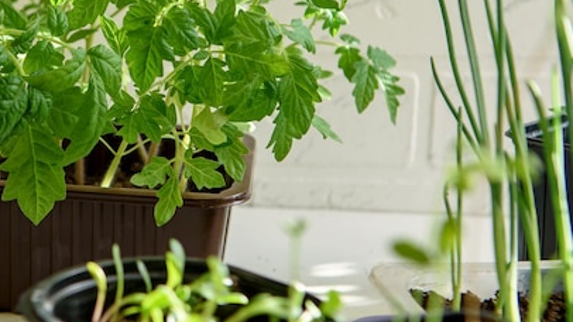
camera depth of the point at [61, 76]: 0.763 metres
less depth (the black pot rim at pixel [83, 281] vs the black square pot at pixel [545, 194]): the black pot rim
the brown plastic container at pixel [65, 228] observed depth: 0.849 metres
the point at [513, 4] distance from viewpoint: 1.046 metres
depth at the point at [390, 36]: 1.057 metres
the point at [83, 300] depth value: 0.670 metres
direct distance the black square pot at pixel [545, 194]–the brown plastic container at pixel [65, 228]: 0.253 metres
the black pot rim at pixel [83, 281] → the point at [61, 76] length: 0.126 metres
